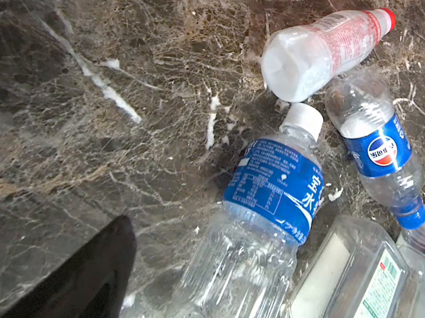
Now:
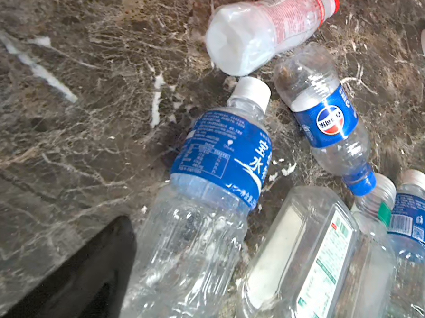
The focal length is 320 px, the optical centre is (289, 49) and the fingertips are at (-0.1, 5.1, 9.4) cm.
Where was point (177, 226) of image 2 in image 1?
[226, 248]
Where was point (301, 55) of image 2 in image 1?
[355, 80]
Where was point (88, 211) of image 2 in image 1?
[147, 229]
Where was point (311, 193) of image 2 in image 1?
[358, 225]
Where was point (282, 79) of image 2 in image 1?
[333, 104]
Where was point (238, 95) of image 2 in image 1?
[290, 123]
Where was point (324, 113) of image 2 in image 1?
[377, 142]
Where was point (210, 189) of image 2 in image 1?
[262, 222]
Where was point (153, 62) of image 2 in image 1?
[210, 83]
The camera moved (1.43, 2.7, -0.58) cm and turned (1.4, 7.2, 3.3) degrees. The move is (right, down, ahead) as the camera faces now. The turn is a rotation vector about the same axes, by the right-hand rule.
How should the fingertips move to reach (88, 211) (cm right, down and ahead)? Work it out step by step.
Match in image 1: (147, 229)
Lens distortion: small
Without the rotation = (147, 229) rotated by (-1.4, -7.2, -3.3) degrees = (105, 262)
Shift in y = 262 - 211 = 51 px
Pixels from centre = 262 - 49 = 213 px
Depth = (focal length * move down - pixels from centre * move ahead) / shift = (320 * 2.7 - 213 * (-0.58)) / 51 = (864 - (-123.54)) / 51 = 987.54 / 51 = 19.4 cm
Right of the camera ≈ -12.2 cm
Down from the camera ≈ 9.3 cm
Offset = (right, down, depth) - fingertips = (-12.2, 9.3, 19.4) - (-0.1, 5.1, 9.4) = (-12.1, 4.2, 10.0) cm
Between the fingers? no
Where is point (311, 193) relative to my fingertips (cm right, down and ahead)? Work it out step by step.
Match in image 1: (358, 225)
Lens distortion: small
Without the rotation = (358, 225) rotated by (-1.4, -7.2, -3.3) degrees = (328, 228)
Shift in y = 228 - 193 = 35 px
Pixels from centre = 228 - 49 = 179 px
Depth = (focal length * move down - pixels from centre * move ahead) / shift = (320 * 2.7 - 179 * (-0.58)) / 35 = (864 - (-103.82)) / 35 = 967.82 / 35 = 27.7 cm
Right of the camera ≈ 1.9 cm
Down from the camera ≈ 11.7 cm
Offset = (right, down, depth) - fingertips = (1.9, 11.7, 27.7) - (-0.1, 5.1, 9.4) = (2.0, 6.6, 18.3) cm
Between the fingers? no
